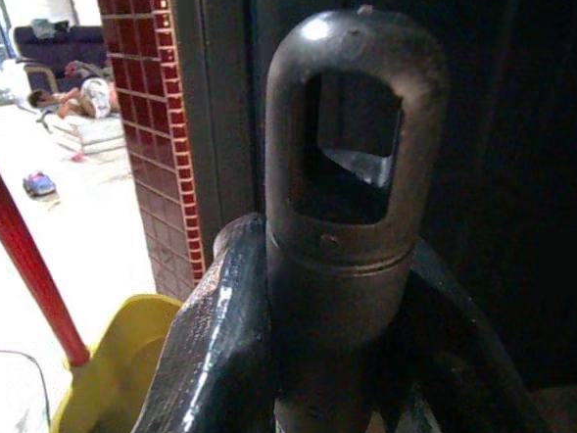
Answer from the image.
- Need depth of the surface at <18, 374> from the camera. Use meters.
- Its depth is about 0.931 m.
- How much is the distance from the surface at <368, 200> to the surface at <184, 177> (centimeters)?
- 49.5 cm or so.
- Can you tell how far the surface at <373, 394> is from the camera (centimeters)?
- Depth: 7.5 cm.
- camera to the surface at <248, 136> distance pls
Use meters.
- Approximately 0.534 m.
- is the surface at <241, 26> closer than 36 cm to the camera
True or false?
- false
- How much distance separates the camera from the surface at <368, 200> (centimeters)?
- About 5.8 cm from the camera.
